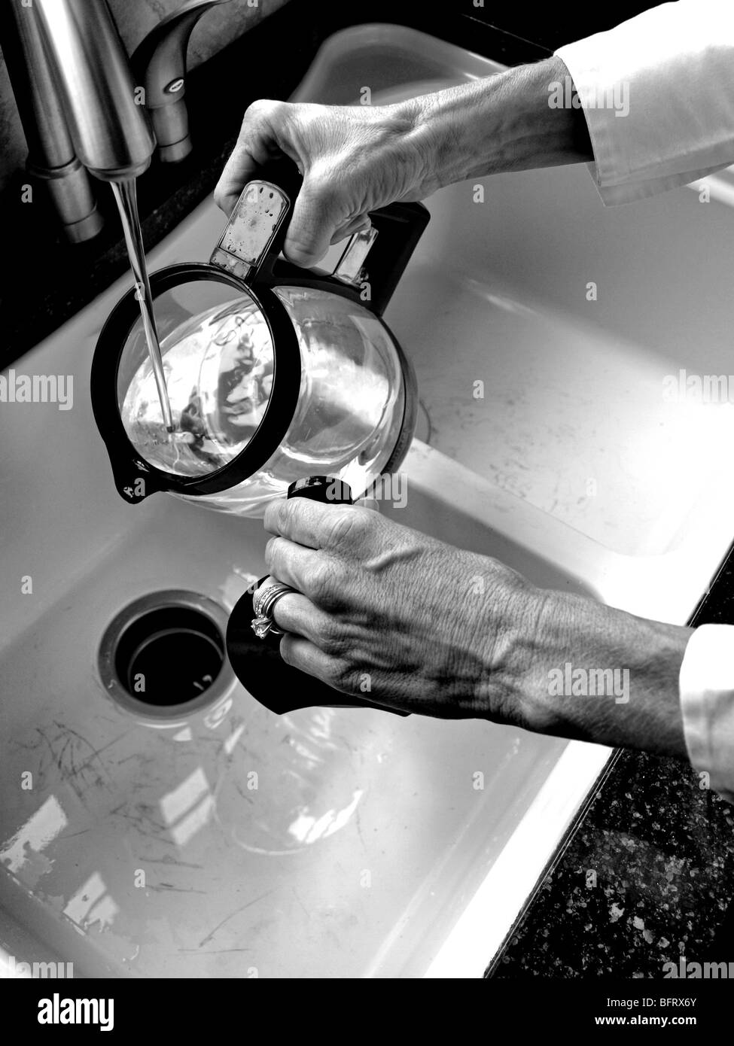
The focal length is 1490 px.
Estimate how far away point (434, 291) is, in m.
1.198
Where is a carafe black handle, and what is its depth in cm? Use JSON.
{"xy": [358, 252], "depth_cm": 90.9}
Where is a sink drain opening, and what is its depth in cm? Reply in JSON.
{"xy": [166, 653], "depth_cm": 105.0}
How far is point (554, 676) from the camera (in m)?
0.721
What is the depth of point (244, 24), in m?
1.089
